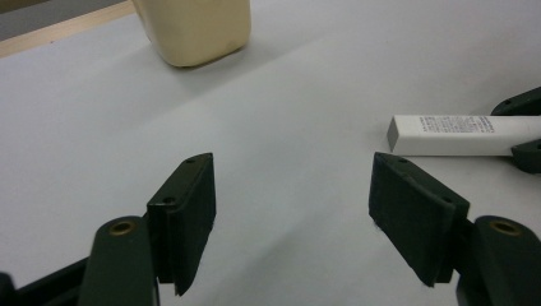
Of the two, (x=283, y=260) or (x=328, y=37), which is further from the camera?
(x=328, y=37)

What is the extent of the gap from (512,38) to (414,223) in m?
0.29

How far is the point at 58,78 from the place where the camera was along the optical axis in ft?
0.81

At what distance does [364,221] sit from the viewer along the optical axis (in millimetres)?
152

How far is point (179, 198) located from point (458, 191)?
16.1 centimetres

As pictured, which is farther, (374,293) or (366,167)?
(366,167)

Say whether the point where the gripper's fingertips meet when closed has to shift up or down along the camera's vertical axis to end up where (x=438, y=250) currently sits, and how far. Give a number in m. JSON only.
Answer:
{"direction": "down", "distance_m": 0.017}

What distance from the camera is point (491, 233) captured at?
0.203ft

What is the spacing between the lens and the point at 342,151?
0.603 feet

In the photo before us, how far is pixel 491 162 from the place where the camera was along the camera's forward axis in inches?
6.81

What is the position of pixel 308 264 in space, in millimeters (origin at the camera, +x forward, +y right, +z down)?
(139, 19, 56)

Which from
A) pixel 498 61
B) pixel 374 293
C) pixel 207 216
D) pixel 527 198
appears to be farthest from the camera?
pixel 498 61

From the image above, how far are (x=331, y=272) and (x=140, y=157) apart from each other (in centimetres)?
13.9

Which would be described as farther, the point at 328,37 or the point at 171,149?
the point at 328,37

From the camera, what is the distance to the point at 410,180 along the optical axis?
80 millimetres

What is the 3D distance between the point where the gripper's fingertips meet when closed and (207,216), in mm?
40

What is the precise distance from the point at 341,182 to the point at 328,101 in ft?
0.25

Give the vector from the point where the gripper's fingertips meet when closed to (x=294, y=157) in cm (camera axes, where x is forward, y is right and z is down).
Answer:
(6.8, 0.6, -0.5)

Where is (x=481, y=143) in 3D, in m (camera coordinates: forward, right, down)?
(0.161, 0.123, -0.006)

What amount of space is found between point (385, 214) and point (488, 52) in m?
0.25

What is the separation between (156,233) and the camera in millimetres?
70

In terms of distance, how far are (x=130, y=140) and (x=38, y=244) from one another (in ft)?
0.26

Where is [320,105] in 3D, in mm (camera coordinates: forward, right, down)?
(213, 39, -37)

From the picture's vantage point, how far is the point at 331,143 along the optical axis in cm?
18.9

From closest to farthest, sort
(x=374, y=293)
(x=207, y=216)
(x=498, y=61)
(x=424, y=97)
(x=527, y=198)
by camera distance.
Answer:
1. (x=207, y=216)
2. (x=374, y=293)
3. (x=527, y=198)
4. (x=424, y=97)
5. (x=498, y=61)

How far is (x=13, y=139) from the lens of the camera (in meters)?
0.20

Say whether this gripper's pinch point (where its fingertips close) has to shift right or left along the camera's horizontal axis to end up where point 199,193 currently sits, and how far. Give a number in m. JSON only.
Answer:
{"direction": "left", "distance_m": 0.031}
